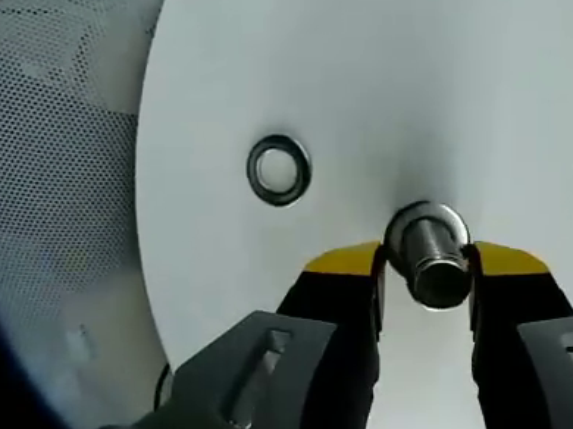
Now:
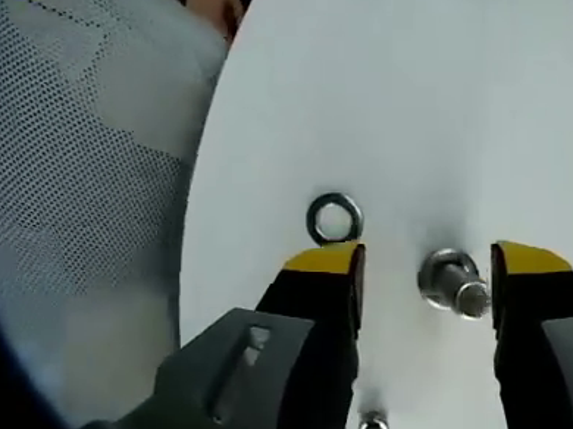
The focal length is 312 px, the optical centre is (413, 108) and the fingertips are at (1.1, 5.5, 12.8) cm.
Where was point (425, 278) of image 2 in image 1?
[393, 245]
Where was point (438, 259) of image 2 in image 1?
[407, 220]
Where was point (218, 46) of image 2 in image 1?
out of view
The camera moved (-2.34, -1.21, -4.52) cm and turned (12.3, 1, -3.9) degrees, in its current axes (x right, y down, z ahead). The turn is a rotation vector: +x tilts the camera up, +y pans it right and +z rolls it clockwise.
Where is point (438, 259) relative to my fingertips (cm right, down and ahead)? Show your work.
Match in image 1: (407, 220)
Lens distortion: significant, but it mostly cancels in the depth
Without the rotation = (407, 220) rotated by (-12.3, -1, 3.9) degrees = (390, 302)
Shift in x = 390 - 438 = -48 px
Pixels from centre = 390 - 413 = -23 px
Depth = (focal length × move right - pixels from centre × move ahead) / shift = (312 × (-2.34) - (-23) × (-4.52)) / (-48) = (-730.08 - 103.96) / (-48) = -834.04 / (-48) = 17.4 cm
Right of the camera ≈ 1.5 cm
Down from the camera ≈ 9.3 cm
Offset = (right, down, depth) - fingertips = (1.5, 9.3, 17.4) - (1.1, 5.5, 12.8) = (0.4, 3.8, 4.6) cm
Is that point where the fingertips would close? no
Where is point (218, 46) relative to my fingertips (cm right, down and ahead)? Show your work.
Match in image 1: out of view, so can't triangulate
Estimated depth ≈ 20.9 cm
Right of the camera ≈ -15.6 cm
Down from the camera ≈ -4.9 cm
Offset = (right, down, depth) - fingertips = (-15.6, -4.9, 20.9) - (1.1, 5.5, 12.8) = (-16.7, -10.4, 8.1) cm
Is that point where the fingertips would close? no
